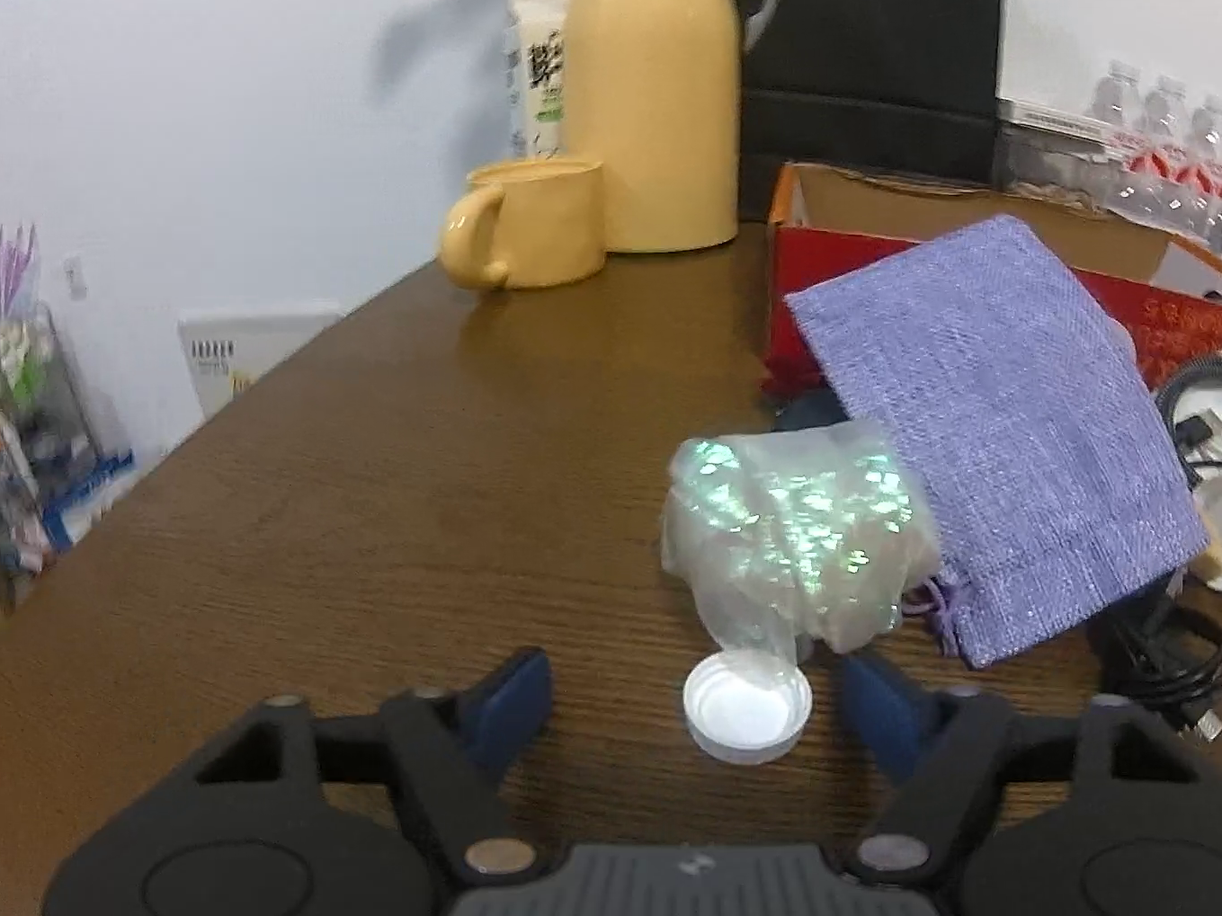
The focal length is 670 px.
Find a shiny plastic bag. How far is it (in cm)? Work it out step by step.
Location: (796, 533)
Edges: (663, 561), (935, 530)
Span in the image = √((935 - 663)² + (561 - 530)²) = 274 px
True span ≈ 6.5 cm
Depth = focal length × true span / span in the image = 670 × 6.5 / 274 = 15.9 cm
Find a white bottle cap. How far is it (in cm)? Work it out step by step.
Location: (746, 704)
Edges: (683, 707), (811, 707)
Span in the image = 811 - 683 = 128 px
True span ≈ 3.0 cm
Depth = focal length × true span / span in the image = 670 × 3.0 / 128 = 15.7 cm
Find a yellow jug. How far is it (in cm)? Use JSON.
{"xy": [651, 26], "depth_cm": 38.5}
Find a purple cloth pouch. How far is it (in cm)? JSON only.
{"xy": [996, 375], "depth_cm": 19.6}
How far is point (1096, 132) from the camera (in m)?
0.445
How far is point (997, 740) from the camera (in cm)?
8.2
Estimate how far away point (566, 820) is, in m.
0.135
